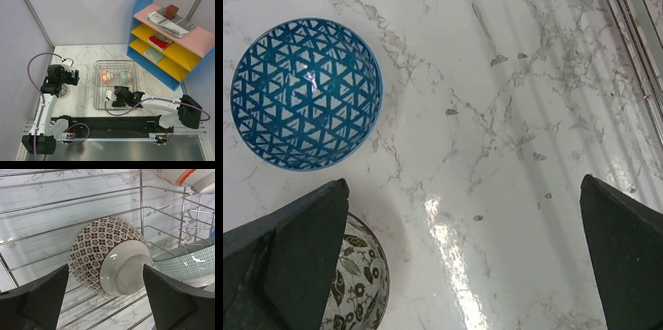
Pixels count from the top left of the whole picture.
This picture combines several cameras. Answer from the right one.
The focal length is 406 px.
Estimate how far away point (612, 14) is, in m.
0.358
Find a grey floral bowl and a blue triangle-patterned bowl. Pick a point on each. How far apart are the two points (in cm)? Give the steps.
Grey floral bowl: pixel (342, 301), depth ≈ 33.1 cm
Blue triangle-patterned bowl: pixel (307, 93), depth ≈ 35.2 cm
Difference in the image plane ≈ 17.7 cm
Depth difference = 35.2 - 33.1 = 2.1 cm
Straight-line distance = √(difference in the image plane² + depth difference²) = √(17.7² + 2.1²) = 17.8 cm
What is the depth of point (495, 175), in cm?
34.9
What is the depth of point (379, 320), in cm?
28.5
